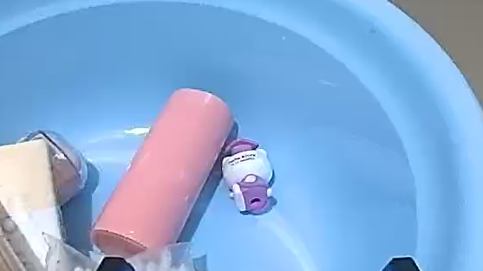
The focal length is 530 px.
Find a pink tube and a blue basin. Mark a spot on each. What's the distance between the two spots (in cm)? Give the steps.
Pink tube: at (146, 212), depth ≈ 21.4 cm
Blue basin: at (373, 130), depth ≈ 20.1 cm
Difference in the image plane ≈ 9.6 cm
Depth difference = 21.4 - 20.1 = 1.3 cm
Straight-line distance = sqrt(difference in the image plane^2 + depth difference^2) = sqrt(9.6^2 + 1.3^2) = 9.7 cm
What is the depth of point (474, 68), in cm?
117.7
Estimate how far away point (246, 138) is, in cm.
26.2
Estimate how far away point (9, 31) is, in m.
0.236
